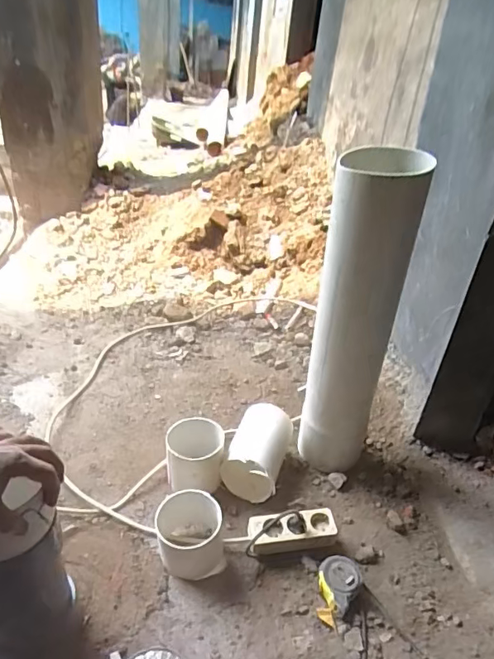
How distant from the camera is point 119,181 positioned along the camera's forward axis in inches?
91.62

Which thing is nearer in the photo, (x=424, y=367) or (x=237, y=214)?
(x=424, y=367)

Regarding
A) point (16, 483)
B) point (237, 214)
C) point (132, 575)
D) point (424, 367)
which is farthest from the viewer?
point (237, 214)

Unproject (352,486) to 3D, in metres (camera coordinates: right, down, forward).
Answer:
(0.231, 0.345, 1.057)

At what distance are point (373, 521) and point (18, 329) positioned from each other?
3.780ft

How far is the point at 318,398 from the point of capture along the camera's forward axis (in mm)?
1003

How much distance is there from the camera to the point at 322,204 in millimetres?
1877

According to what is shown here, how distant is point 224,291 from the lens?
6.080 feet

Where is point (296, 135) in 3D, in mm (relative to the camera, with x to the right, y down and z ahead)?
(214, -831, 2191)

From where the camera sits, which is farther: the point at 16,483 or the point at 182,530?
the point at 182,530

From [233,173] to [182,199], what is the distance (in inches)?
9.72

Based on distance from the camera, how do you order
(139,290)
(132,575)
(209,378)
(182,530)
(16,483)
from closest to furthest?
(16,483) < (132,575) < (182,530) < (209,378) < (139,290)

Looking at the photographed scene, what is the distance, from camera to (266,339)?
61.77 inches

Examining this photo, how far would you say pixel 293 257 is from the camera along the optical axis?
73.01 inches

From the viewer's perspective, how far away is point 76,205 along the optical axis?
7.486ft

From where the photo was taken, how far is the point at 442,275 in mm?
1018

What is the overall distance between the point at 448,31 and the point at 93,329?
3.907 ft

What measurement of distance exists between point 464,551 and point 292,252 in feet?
4.09

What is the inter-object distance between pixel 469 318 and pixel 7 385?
1103 mm

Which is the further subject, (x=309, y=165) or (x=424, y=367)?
(x=309, y=165)

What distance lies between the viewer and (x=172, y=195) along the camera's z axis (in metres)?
2.21

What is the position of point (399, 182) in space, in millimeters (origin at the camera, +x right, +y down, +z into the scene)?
(214, -205, 709)

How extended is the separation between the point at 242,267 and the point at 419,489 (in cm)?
113.8
